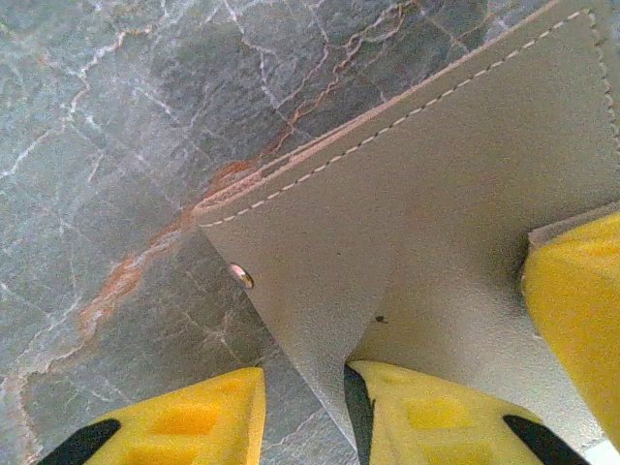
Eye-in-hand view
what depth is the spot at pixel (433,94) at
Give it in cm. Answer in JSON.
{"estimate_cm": 6.5}
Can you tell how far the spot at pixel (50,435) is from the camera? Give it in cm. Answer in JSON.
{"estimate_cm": 9.2}
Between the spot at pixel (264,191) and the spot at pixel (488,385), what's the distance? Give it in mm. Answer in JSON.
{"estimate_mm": 71}
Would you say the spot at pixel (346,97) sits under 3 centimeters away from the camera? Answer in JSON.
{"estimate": false}
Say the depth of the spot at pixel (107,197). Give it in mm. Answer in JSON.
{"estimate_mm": 77}
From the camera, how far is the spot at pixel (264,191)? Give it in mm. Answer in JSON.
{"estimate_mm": 68}
